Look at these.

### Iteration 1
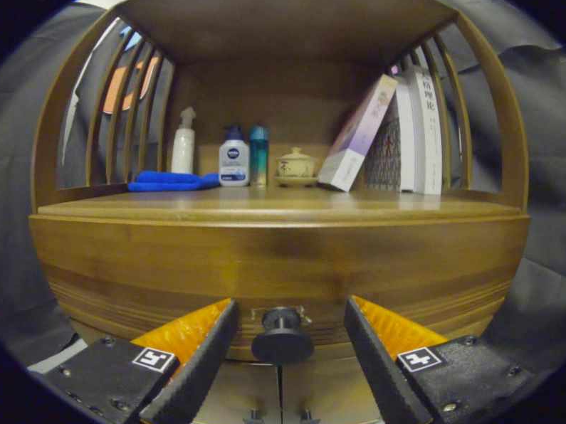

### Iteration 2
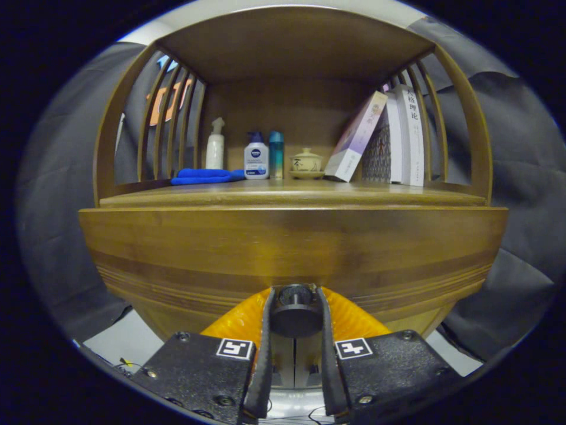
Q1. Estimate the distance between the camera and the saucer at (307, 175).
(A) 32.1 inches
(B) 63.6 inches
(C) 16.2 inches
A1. C

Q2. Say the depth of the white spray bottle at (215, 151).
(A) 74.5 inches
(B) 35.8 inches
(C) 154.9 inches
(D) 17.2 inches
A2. D

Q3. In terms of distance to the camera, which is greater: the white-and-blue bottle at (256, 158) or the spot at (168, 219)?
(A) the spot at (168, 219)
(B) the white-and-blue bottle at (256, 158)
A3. B

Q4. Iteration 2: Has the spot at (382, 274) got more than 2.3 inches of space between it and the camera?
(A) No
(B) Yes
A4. B

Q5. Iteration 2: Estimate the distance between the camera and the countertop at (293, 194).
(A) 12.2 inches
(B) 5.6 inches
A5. B

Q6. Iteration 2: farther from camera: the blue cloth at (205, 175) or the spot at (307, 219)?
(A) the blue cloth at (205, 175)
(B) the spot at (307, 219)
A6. A

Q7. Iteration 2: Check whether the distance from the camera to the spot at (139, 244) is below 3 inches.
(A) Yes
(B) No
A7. B

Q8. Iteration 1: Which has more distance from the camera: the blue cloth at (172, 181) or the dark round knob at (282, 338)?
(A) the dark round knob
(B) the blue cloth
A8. B

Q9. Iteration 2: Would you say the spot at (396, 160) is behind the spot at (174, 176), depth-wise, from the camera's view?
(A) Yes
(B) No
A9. B

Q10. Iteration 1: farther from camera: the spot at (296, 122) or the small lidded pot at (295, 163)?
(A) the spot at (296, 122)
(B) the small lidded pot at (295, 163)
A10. A

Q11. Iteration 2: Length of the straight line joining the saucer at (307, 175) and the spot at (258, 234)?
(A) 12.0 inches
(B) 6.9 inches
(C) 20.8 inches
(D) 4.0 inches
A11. A

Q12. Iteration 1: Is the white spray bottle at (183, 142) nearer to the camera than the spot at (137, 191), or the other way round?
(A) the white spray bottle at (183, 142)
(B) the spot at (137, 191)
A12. B

